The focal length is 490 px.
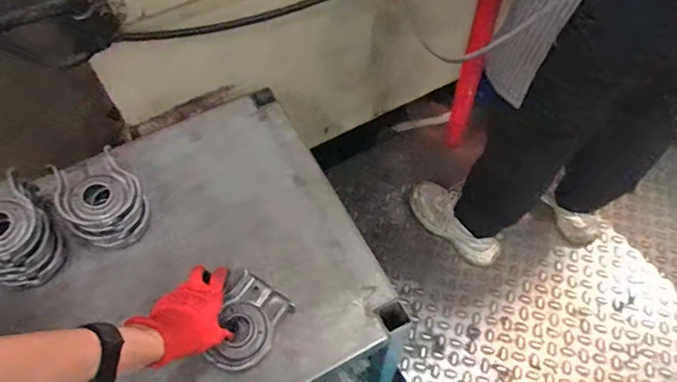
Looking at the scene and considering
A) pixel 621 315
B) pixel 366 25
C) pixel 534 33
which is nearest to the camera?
pixel 534 33

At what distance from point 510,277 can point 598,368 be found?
0.849 feet

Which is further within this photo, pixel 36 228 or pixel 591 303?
pixel 591 303

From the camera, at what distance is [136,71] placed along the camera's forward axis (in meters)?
0.81

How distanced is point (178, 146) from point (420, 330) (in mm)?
664

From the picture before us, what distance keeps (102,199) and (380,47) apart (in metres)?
0.66

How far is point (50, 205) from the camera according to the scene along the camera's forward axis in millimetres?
744

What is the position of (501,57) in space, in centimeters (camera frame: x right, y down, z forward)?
(23.8, -19.4, 71.9)

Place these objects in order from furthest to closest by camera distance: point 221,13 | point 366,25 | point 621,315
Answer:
point 621,315 > point 366,25 > point 221,13

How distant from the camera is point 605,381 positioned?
1063 millimetres

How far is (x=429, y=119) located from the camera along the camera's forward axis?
1352 mm

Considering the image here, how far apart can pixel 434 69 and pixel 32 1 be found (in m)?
0.93

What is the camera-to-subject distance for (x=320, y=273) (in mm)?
740

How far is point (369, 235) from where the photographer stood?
4.073ft

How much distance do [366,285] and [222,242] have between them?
0.780 feet

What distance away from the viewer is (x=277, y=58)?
3.229ft

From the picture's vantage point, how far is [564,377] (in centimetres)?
106.8

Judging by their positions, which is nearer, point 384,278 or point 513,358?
point 384,278

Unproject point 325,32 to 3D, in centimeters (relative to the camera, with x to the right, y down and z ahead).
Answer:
(-2.7, -31.7, 99.1)

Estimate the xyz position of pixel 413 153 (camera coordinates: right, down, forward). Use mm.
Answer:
(210, -104, 1379)

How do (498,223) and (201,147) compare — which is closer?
(201,147)

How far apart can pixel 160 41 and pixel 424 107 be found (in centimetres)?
76.8

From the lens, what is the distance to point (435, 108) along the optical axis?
4.407 ft
